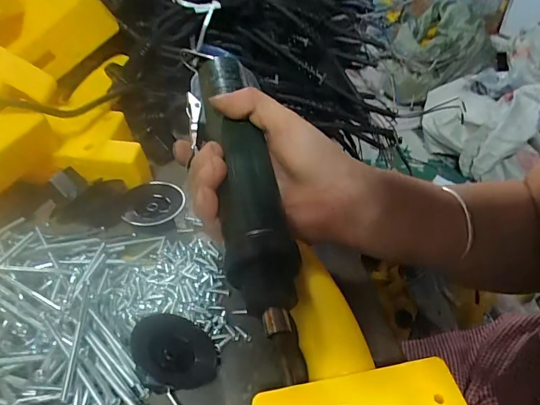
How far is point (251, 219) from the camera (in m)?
0.24
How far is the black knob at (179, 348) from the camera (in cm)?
23.2
